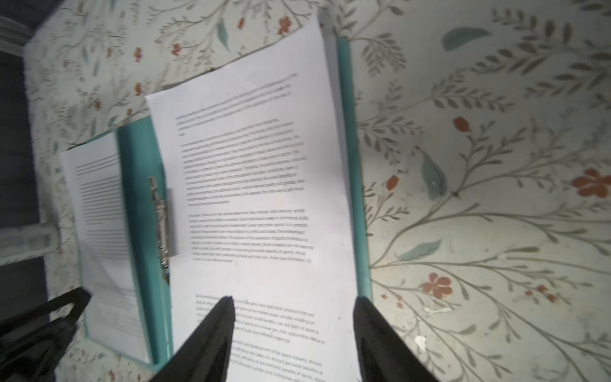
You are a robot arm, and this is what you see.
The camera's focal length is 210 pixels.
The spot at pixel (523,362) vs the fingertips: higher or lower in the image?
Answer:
lower
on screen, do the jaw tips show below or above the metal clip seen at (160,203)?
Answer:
below
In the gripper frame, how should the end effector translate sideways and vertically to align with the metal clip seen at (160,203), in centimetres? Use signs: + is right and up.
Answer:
-15.3, -4.2
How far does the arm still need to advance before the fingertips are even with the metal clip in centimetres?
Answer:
15.4
